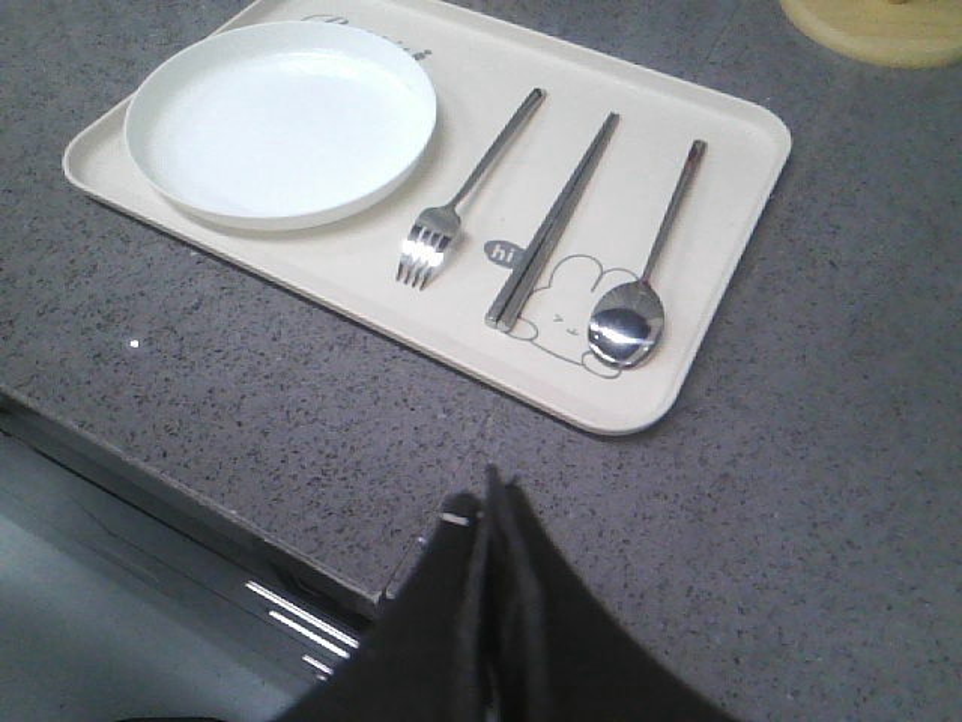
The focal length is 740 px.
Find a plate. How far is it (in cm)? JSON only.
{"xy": [275, 127], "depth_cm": 46.4}
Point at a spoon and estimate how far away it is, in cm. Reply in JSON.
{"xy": [626, 324], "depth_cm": 37.7}
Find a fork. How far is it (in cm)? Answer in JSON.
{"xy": [429, 239], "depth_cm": 40.3}
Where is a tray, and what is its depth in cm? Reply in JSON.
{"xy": [483, 60], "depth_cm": 51.2}
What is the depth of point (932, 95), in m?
0.50
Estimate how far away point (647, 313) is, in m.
0.38
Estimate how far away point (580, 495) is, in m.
0.33
